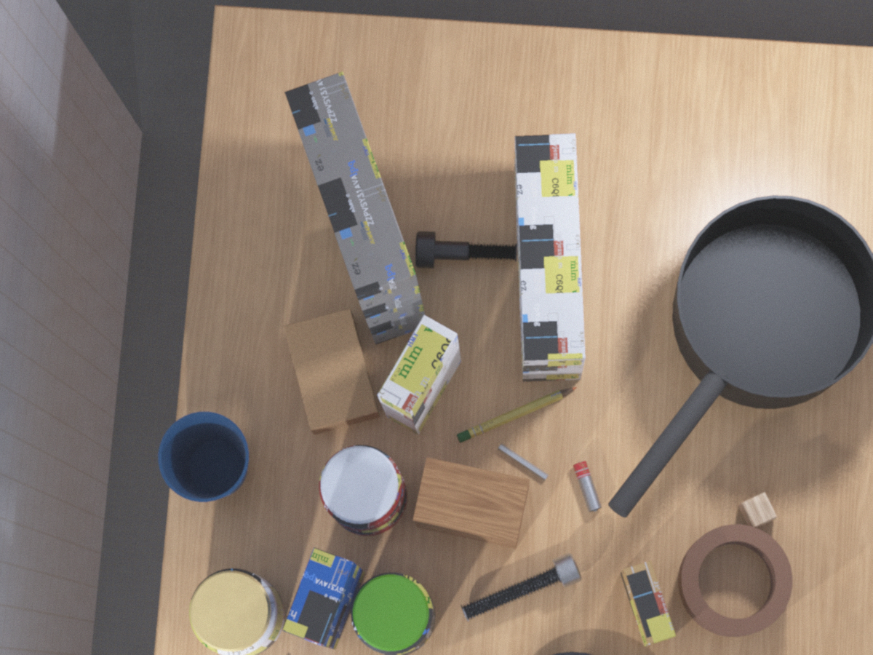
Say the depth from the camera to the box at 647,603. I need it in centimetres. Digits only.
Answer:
222
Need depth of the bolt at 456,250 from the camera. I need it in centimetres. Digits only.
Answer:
234
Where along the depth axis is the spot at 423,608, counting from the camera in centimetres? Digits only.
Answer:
219
